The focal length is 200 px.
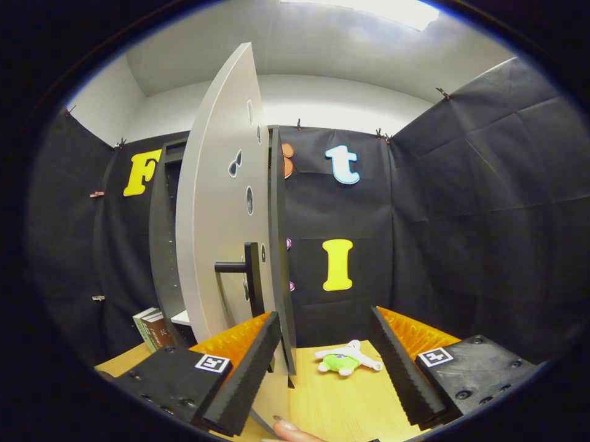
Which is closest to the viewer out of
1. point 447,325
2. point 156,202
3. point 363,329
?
point 156,202

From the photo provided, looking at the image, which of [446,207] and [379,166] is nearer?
[446,207]

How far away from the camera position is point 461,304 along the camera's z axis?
60.4 cm

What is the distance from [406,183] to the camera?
101.2 centimetres

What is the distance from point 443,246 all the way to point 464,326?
483mm

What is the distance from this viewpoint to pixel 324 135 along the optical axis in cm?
112.9

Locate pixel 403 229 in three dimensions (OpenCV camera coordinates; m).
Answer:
(0.624, 0.051, 1.046)

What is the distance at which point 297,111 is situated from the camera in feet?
4.518

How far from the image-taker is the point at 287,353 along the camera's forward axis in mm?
453

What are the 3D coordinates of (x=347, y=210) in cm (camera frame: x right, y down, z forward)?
(28.6, -6.5, 107.6)

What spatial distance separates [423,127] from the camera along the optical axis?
780 millimetres

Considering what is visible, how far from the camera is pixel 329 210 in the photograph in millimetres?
1061

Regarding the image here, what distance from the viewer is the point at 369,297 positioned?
1023mm

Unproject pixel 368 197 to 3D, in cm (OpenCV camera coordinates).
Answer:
(42.0, -16.0, 110.1)

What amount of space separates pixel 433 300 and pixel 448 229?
17.34 inches

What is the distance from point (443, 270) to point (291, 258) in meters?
0.772

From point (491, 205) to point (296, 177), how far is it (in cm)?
94.3

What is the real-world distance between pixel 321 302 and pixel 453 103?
4.419 ft

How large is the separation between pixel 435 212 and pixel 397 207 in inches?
11.44

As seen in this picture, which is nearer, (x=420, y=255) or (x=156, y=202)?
(x=156, y=202)

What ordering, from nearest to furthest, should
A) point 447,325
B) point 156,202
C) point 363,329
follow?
1. point 156,202
2. point 447,325
3. point 363,329

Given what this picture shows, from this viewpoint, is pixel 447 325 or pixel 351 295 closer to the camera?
pixel 447 325

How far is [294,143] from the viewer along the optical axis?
1.081 metres
